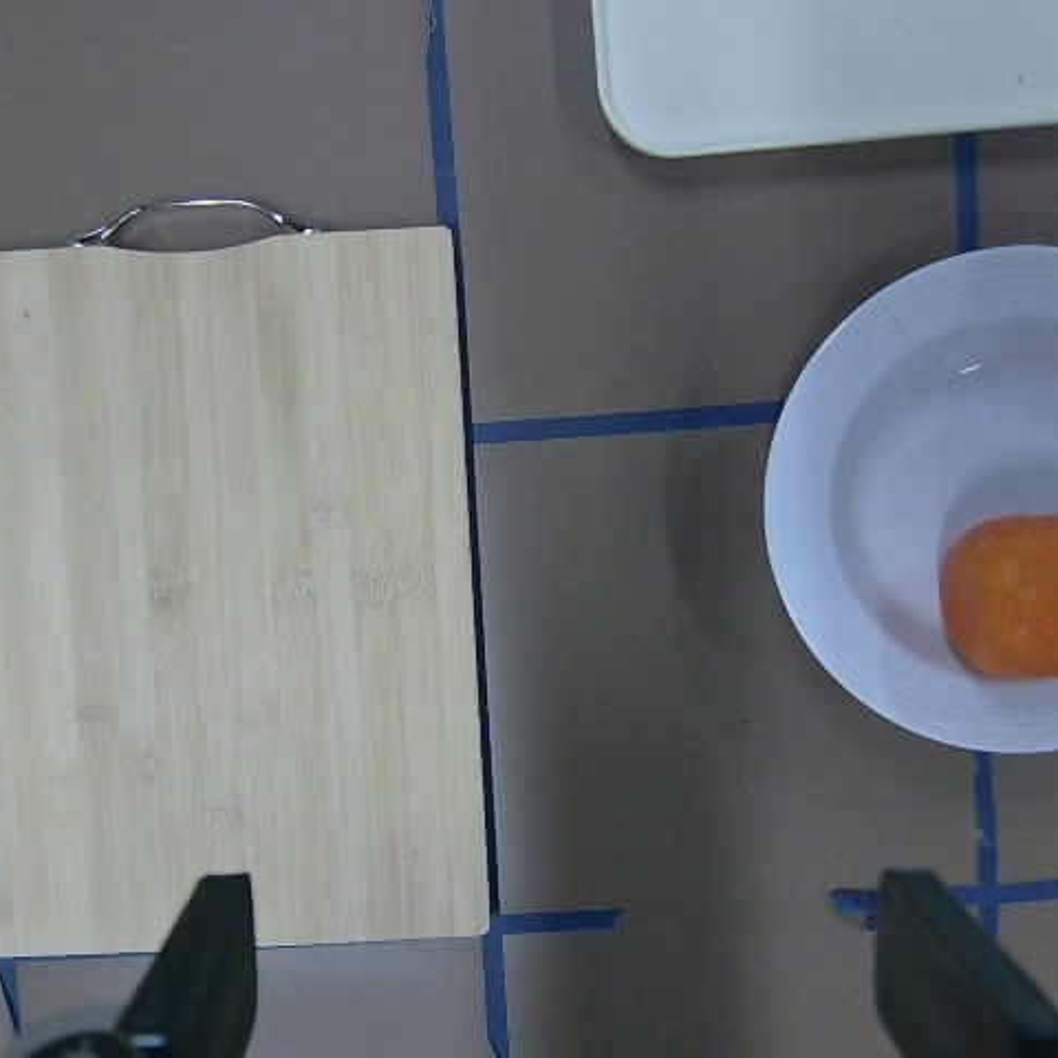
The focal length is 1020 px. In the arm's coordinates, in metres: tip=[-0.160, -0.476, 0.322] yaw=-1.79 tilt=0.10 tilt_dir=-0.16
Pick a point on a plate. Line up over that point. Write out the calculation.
Plate: pixel (1003, 384)
Going straight down, the gripper lands at: (514, 640)
Offset right in the picture: about 0.225 m
Offset up in the picture: about 0.116 m
Picture right, in the arm's axes = (cos(yaw), sin(yaw)) = (cos(-1.79), sin(-1.79)) = (-0.217, -0.976)
Picture up, in the arm's axes = (-sin(yaw), cos(yaw)) = (0.976, -0.217)
Move = offset right * picture right + offset up * picture up = 0.225 * (-0.217, -0.976) + 0.116 * (0.976, -0.217) = (0.064, -0.245) m
New position = tip + move = (-0.160, -0.476) + (0.064, -0.245) = (-0.096, -0.721) m
Length of the move = sqrt(0.064^2 + (-0.245)^2) = 0.253 m
Lined up before moving (within 0.02 m)? 0.253 >= 0.02, so no
